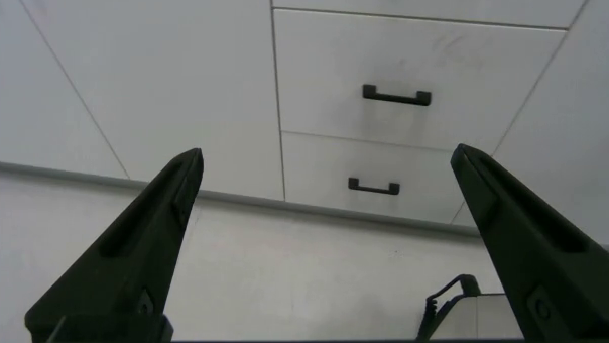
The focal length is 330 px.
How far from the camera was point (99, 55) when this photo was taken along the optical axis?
1.747 ft

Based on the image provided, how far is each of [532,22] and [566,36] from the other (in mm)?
48

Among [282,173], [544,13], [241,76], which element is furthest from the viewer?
[282,173]

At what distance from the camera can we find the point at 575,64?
421 millimetres

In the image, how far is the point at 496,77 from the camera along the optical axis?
0.45m

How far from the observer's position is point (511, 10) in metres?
0.39

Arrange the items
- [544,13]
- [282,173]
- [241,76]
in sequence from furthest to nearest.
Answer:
1. [282,173]
2. [241,76]
3. [544,13]

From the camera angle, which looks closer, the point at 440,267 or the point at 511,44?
the point at 511,44

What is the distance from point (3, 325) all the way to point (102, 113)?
47.1 centimetres

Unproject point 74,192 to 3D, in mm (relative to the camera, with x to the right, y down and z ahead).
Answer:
(-612, 55, 880)

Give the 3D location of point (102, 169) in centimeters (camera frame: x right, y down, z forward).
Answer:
(-46.3, -0.3, 76.1)

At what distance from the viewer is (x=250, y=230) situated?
0.80 m

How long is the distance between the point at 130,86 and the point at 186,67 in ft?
0.40

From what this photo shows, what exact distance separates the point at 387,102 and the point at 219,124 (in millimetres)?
294

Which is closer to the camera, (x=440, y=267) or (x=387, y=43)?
(x=387, y=43)

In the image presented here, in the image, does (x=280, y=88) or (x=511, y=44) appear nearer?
(x=511, y=44)

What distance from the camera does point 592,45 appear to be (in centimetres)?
40.2

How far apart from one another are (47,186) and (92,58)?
547mm

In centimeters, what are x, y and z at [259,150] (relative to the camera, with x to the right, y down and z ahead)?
(-8.4, -3.8, 62.7)

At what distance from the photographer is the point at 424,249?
771mm

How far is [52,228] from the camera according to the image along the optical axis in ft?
2.66

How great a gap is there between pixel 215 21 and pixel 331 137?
25.3 centimetres

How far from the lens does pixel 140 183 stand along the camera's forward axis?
2.741 ft
